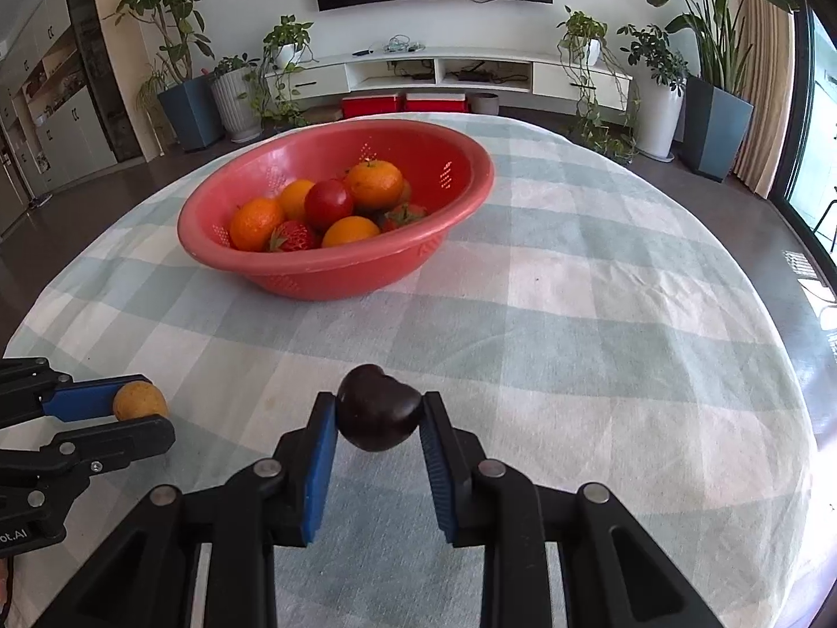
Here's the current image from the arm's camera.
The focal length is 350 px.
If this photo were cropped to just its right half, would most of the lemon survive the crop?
no
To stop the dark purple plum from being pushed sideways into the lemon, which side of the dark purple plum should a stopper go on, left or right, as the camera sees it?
left
